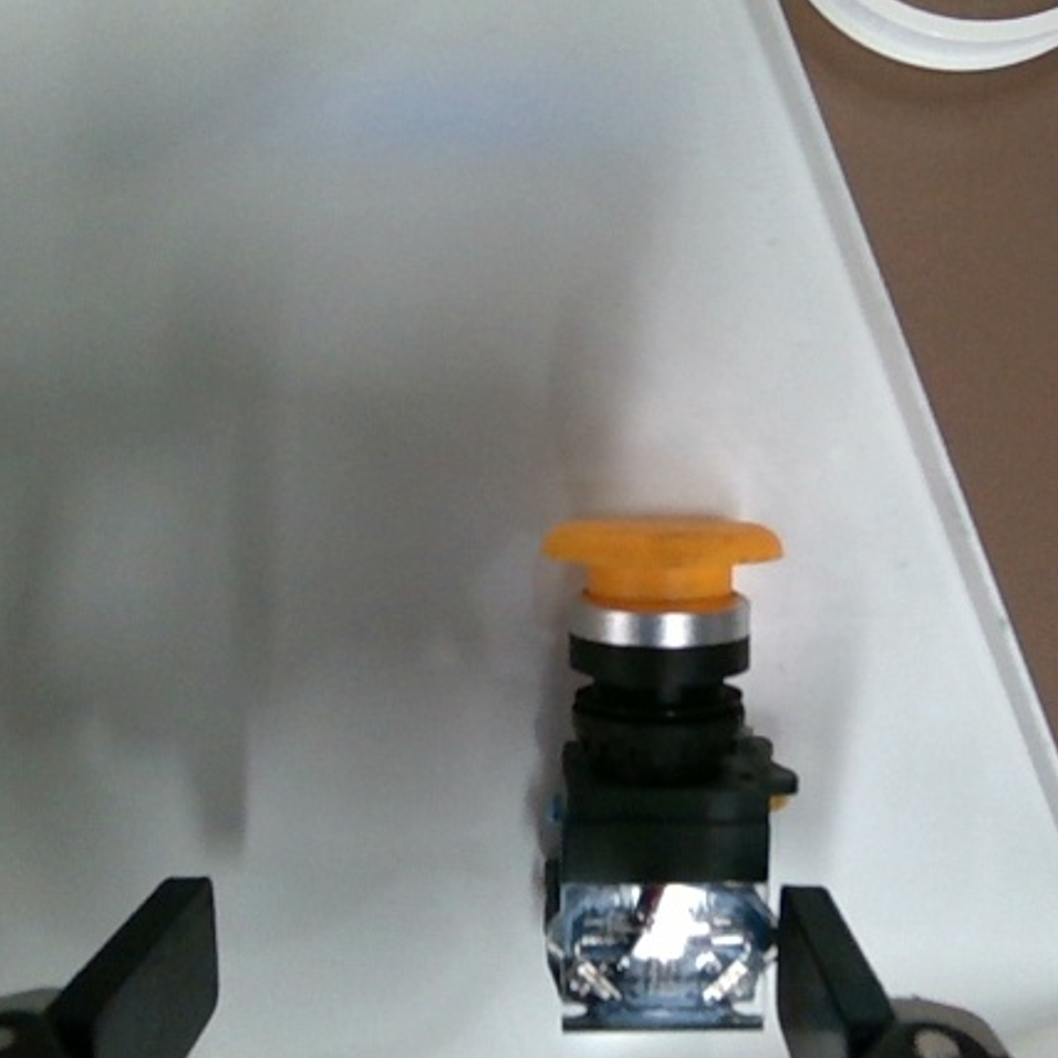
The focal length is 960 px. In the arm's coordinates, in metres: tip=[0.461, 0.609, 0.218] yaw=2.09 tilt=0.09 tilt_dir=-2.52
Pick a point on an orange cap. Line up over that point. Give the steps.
Orange cap: at (647, 566)
Going straight down, the gripper lands at: (509, 882)
Error right in the image ≈ 0.024 m
Error up in the image ≈ 0.059 m
Image right, in the arm's axes = (cos(yaw), sin(yaw)) = (cos(2.09), sin(2.09)) = (-0.496, 0.868)
Image up, in the arm's axes = (-sin(yaw), cos(yaw)) = (-0.868, -0.496)
Move = error right * image right + error up * image up = 0.024 * (-0.496, 0.868) + 0.059 * (-0.868, -0.496) = (-0.063, -0.008) m
New position = tip + move = (0.461, 0.609) + (-0.063, -0.008) = (0.398, 0.601) m
Length of the move = sqrt((-0.063)^2 + (-0.008)^2) = 0.064 m
Lined up already (within 0.02 m)? 0.064 >= 0.02, so no
